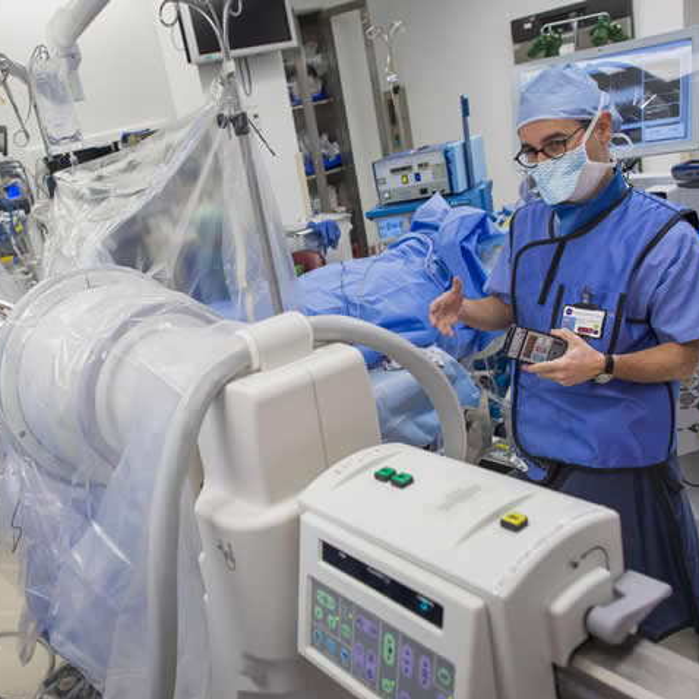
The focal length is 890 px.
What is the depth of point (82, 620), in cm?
155.9
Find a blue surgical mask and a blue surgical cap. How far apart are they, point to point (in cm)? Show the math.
Blue surgical mask: pixel (571, 173), depth ≈ 204.3 cm
Blue surgical cap: pixel (562, 97), depth ≈ 206.3 cm
Offset in the image plane ≈ 18.2 cm
Depth offset = 206.3 - 204.3 = 2.0 cm
Distance = √(offset in the image plane² + depth offset²) = √(18.2² + 2.0²) = 18.3 cm
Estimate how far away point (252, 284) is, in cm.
260.3
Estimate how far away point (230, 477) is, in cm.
126.8
